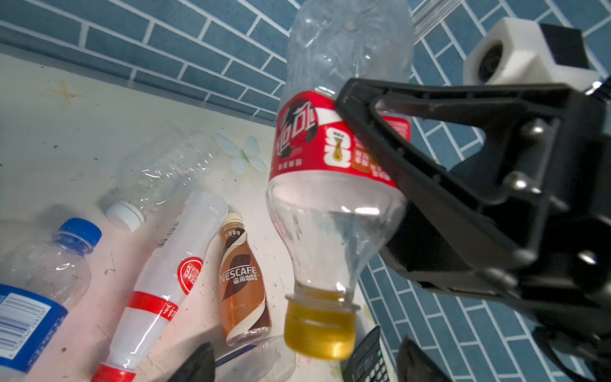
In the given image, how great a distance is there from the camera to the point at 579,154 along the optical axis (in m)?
0.076

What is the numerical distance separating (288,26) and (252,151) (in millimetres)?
215

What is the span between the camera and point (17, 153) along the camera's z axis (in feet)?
0.810

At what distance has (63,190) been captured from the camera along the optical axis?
258 millimetres

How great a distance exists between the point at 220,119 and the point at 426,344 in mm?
646

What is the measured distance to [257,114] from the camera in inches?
23.70

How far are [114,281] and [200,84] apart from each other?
34.6 centimetres

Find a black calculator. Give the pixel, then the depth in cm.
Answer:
(370, 374), 42.1 cm

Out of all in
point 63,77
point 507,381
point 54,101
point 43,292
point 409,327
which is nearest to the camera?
point 43,292

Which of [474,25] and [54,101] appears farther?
[474,25]

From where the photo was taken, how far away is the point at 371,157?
0.319ft

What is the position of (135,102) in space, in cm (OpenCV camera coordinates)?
(-25.2, -12.0, 36.8)

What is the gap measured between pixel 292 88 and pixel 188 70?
1.294 ft

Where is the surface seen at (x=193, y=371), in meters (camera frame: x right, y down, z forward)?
(-0.035, 0.053, 0.072)

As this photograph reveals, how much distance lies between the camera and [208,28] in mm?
385

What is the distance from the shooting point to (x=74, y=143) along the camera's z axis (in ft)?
0.941

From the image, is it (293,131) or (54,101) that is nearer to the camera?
(293,131)

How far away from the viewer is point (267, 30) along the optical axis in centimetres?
42.5
